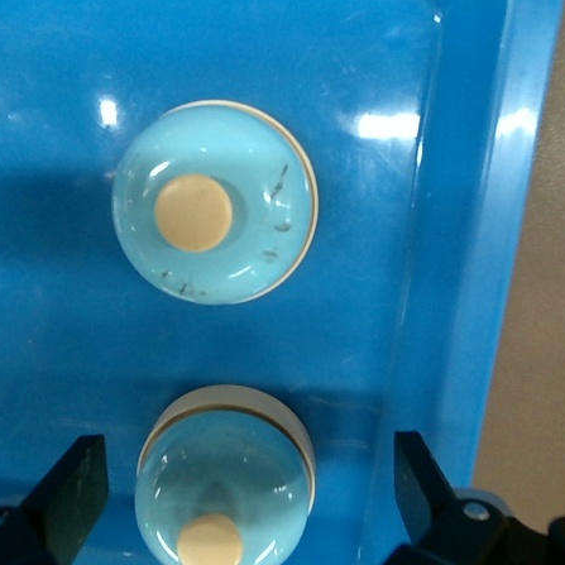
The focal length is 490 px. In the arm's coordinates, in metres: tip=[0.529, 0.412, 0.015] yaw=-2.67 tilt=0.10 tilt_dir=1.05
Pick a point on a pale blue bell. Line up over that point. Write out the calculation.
Pale blue bell: at (226, 472)
Spot straight below the gripper: (250, 441)
Offset right in the image ≈ -0.005 m
Offset up in the image ≈ -0.002 m
Image right, in the arm's axes = (cos(yaw), sin(yaw)) = (cos(-2.67), sin(-2.67)) = (-0.891, -0.454)
Image up, in the arm's axes = (-sin(yaw), cos(yaw)) = (0.454, -0.891)
Move = offset right × image right + offset up × image up = -0.005 × (-0.891, -0.454) + (-0.002) × (0.454, -0.891) = (0.004, 0.004) m
Target = tip + move = (0.529, 0.412) + (0.004, 0.004) = (0.533, 0.416) m
Distance to move = √(0.004² + 0.004²) = 0.006 m
Lined up to begin with (within 0.02 m)? 0.006 < 0.02, so yes
